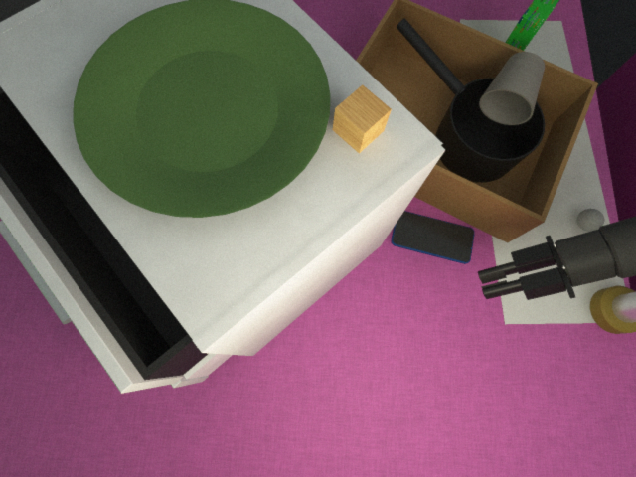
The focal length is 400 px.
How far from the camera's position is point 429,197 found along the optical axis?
743 mm

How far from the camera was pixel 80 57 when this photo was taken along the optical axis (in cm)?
42.0

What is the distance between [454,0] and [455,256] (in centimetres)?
61.1

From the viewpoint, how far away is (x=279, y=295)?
0.39m

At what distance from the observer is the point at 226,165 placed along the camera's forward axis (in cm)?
38.5

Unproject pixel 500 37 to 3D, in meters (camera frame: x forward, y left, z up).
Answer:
(0.888, -0.406, 0.448)

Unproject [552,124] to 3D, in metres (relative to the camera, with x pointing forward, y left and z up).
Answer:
(0.824, -0.483, 0.235)

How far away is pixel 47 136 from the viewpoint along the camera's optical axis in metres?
0.39

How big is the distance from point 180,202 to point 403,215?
0.48 meters

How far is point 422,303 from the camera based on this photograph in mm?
711

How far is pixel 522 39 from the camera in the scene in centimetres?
72.6

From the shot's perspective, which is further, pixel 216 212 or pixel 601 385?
pixel 601 385

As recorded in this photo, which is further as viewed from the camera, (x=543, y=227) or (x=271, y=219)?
(x=543, y=227)

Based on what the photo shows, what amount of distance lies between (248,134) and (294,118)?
4.8 centimetres

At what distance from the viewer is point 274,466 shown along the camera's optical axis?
629 millimetres

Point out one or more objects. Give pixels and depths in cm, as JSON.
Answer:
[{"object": "cup", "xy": [516, 80], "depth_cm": 65.4}, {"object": "pot", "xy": [476, 124], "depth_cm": 81.3}, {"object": "block", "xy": [361, 118], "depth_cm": 36.7}, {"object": "ball", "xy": [590, 220], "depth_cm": 72.7}]

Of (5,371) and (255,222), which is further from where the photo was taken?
(5,371)

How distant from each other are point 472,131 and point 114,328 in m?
0.73
